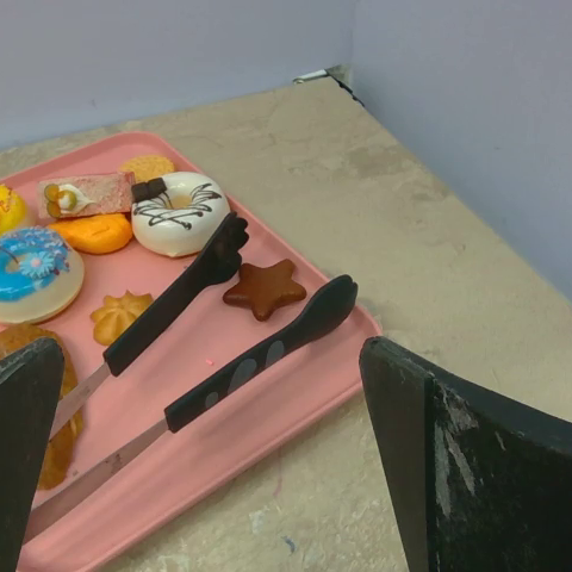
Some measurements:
From the wrist camera's view, on which side of the gripper, right or left, could another object sit while sharing the blue doughnut's side?
Answer: left
If you read the photo like a line of Hebrew text, does the blue doughnut come before or after the middle?
Answer: after
Moving sideways at a steady speed, the pink tray @ <197, 458> would exit the picture slowest by heading which way, right or left?
Answer: right
